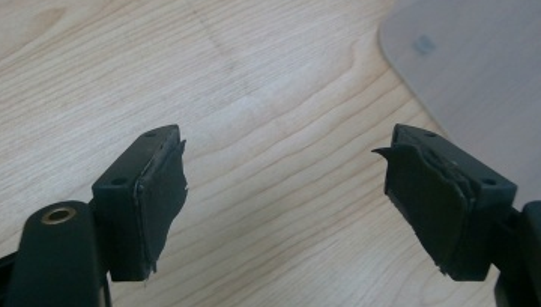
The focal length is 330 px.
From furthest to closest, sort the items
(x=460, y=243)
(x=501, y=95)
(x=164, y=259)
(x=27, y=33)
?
(x=501, y=95) > (x=27, y=33) > (x=164, y=259) > (x=460, y=243)

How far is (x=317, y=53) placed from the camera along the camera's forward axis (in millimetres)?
184

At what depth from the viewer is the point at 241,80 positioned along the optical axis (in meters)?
0.17

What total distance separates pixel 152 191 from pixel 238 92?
102mm

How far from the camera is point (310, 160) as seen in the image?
0.541ft

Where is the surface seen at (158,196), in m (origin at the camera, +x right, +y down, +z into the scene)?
(-0.028, 0.011, 0.081)

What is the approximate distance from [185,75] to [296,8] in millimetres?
78

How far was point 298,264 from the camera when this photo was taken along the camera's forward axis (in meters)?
0.15

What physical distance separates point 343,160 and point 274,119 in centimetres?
4.1

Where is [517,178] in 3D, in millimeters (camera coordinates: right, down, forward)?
(131, 13, 176)

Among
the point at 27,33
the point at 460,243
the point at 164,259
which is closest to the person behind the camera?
the point at 460,243

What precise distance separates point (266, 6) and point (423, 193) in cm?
14.6

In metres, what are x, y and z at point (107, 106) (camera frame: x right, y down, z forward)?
(-0.082, -0.024, 0.159)

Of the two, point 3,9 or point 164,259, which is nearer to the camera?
point 164,259

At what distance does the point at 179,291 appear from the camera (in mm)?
140

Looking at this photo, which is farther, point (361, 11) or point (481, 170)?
point (361, 11)

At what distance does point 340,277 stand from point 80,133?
14.1 centimetres

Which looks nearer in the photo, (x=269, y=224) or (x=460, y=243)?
(x=460, y=243)

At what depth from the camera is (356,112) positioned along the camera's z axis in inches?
6.95

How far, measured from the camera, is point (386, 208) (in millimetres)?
163

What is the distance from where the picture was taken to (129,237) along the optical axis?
0.237 ft

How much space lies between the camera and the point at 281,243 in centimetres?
15.1
